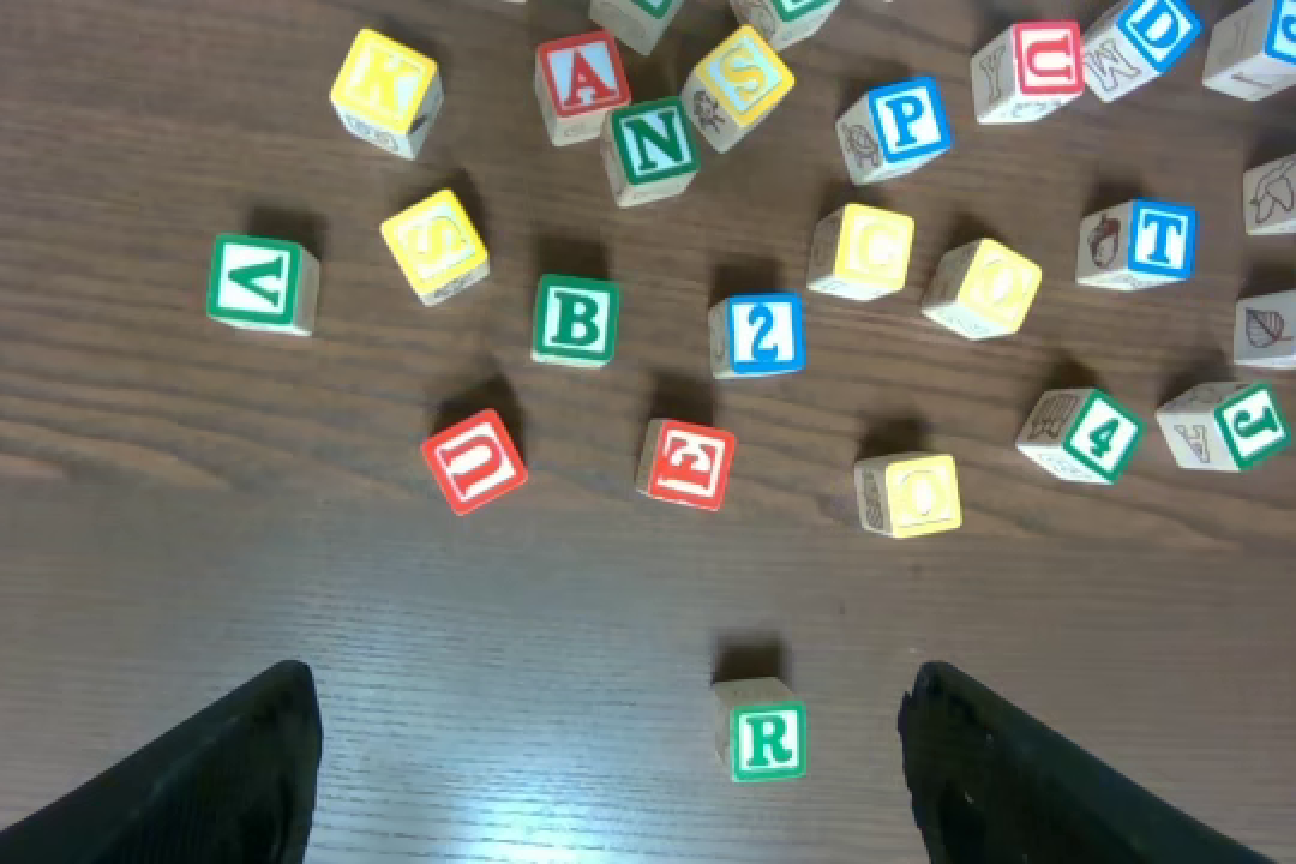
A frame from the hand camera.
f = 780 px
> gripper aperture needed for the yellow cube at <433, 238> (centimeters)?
3.0 centimeters
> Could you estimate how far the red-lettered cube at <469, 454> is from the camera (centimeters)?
28.6 centimeters
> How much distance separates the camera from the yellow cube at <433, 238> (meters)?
0.284 meters
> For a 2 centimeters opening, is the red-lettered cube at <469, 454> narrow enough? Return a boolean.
false
